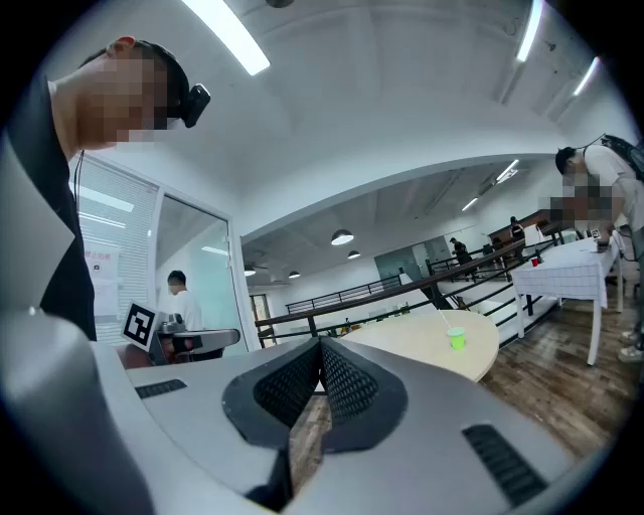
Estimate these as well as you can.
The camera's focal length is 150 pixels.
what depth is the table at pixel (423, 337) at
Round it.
I'd estimate 28 inches.
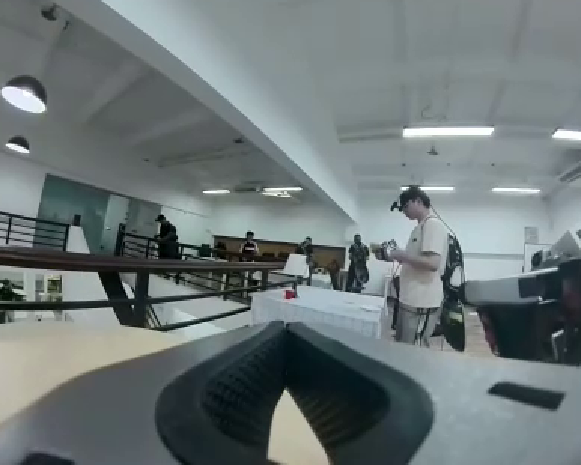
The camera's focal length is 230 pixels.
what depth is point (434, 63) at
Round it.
I'd estimate 91 inches.
